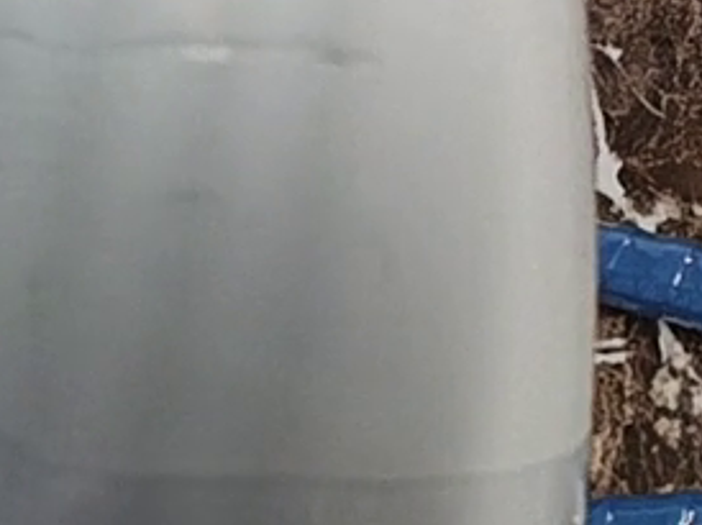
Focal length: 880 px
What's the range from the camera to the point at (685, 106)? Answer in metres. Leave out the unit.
0.322
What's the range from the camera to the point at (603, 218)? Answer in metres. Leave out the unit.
0.313
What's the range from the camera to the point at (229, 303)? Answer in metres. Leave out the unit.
0.045
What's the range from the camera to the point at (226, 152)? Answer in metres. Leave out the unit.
0.044
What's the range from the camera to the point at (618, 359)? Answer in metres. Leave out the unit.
0.289
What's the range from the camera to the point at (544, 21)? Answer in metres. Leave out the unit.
0.052
